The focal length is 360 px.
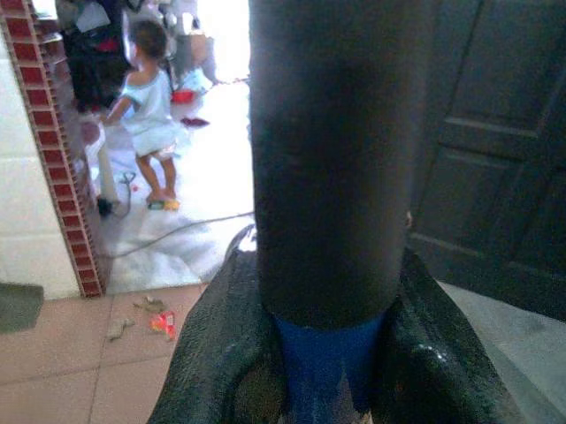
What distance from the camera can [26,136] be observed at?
0.835 meters

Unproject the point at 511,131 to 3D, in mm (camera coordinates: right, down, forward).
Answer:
(599, -201, 950)

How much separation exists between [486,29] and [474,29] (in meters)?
0.027

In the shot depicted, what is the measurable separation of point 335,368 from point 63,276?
1.178m

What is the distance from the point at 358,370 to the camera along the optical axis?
0.065 m

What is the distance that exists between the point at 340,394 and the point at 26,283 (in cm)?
121.6

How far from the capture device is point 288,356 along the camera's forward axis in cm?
6.2

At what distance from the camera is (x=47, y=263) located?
1.002m

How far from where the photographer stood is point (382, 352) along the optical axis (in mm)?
66

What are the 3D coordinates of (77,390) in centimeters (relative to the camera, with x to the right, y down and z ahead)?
(-48.6, 43.2, 84.9)

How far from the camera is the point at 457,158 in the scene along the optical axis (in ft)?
3.405

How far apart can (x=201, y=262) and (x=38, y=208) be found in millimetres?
518

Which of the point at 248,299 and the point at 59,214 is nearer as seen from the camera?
the point at 248,299

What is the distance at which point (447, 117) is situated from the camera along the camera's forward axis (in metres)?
1.004

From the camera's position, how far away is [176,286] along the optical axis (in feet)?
3.791

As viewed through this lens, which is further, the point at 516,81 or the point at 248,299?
the point at 516,81

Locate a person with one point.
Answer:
(151, 116)
